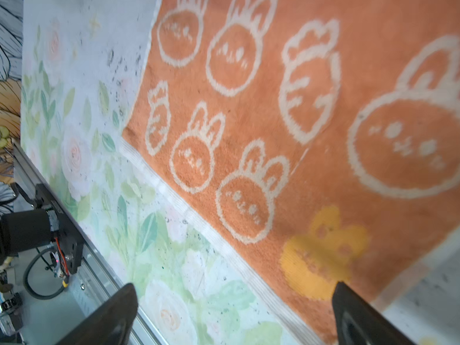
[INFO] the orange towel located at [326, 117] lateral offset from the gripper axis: 0.053 m to the right
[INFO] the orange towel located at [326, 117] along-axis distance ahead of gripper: 0.052 m
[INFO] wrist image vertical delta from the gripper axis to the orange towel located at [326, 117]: 0.067 m up
